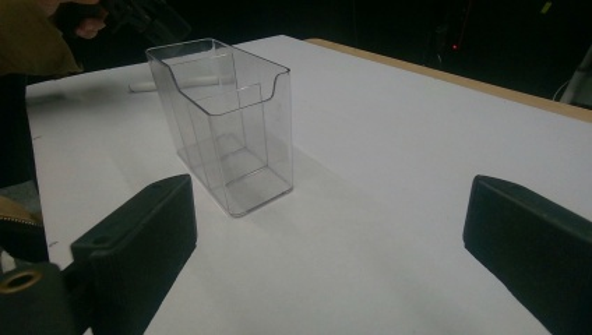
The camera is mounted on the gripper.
From the point at (541, 137), how far is the point at (380, 141)?
1: 15.4 inches 2: 10.3 inches 3: 6.9 inches
3
Estimate how far from the lens the point at (115, 144) is.
1: 8.6 inches 2: 12.8 inches
2
distance camera the point at (541, 137)
1: 6.4 inches 2: 12.8 inches
2
How much distance separates the camera from the point at (380, 141)?
1: 25.6 inches 2: 6.2 inches 3: 12.6 inches
3
How far is the point at (367, 112) from where the picture was taken?
1: 27.4 inches 2: 15.0 inches 3: 50.3 inches
2
Could you check which is nearer to the camera, the point at (349, 67) or the point at (187, 122)?
1: the point at (187, 122) 2: the point at (349, 67)
1
